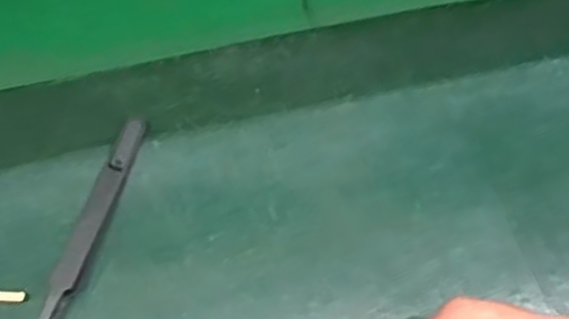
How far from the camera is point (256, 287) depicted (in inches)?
11.93

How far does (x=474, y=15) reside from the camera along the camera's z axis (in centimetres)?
36.2

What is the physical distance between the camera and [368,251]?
31.4 cm

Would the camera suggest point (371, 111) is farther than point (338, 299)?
Yes

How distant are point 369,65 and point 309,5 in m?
0.047

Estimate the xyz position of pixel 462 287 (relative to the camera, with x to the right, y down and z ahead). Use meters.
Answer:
(0.077, 0.055, 0.310)

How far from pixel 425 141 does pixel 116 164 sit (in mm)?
139

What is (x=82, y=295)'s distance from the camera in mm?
296

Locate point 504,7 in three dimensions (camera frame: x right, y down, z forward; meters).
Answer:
(0.109, -0.075, 0.365)

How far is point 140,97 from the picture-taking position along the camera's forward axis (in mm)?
331

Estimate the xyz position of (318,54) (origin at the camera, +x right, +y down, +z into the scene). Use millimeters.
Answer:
(16, -49, 345)

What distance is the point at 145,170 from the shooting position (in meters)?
0.317

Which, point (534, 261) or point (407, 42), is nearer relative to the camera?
point (534, 261)

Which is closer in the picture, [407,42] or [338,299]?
[338,299]

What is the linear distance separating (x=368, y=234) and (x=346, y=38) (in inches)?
3.80

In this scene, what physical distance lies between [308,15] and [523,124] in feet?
0.381

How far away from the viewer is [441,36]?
13.94 inches

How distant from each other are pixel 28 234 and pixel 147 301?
0.192 ft

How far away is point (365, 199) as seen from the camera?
323 mm

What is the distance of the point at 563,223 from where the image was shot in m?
0.328

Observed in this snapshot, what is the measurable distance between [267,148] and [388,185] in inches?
2.23
